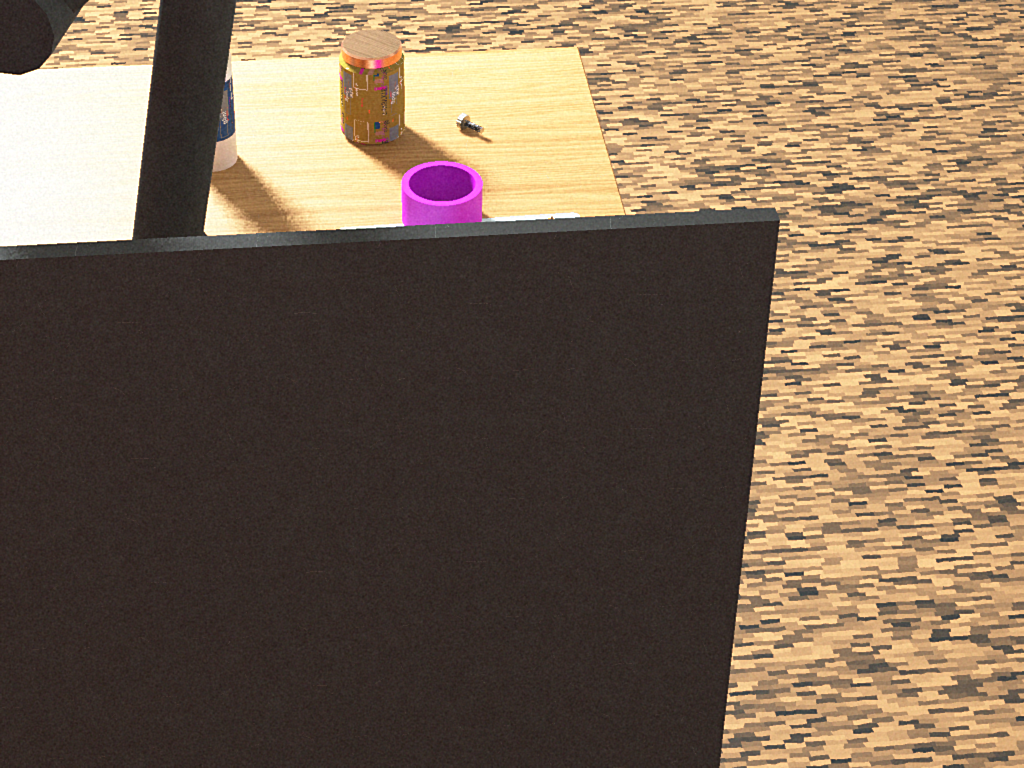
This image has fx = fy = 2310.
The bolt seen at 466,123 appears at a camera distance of 278cm.
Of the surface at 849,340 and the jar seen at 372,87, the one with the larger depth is the surface at 849,340.
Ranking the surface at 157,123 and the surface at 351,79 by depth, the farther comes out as the surface at 351,79.
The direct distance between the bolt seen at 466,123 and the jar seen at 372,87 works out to 14cm.
